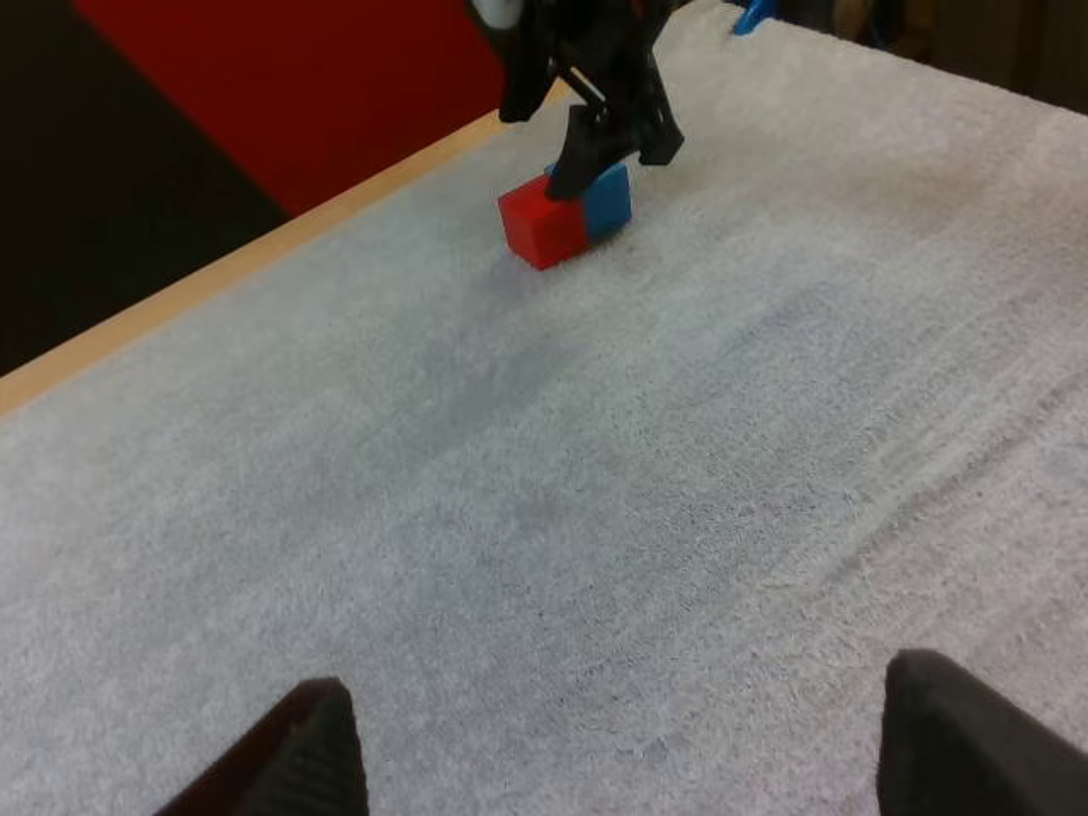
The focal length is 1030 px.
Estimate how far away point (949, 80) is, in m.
0.763
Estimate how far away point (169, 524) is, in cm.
55.7
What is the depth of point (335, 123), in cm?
109.1
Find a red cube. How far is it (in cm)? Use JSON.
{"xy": [546, 230], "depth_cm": 65.3}
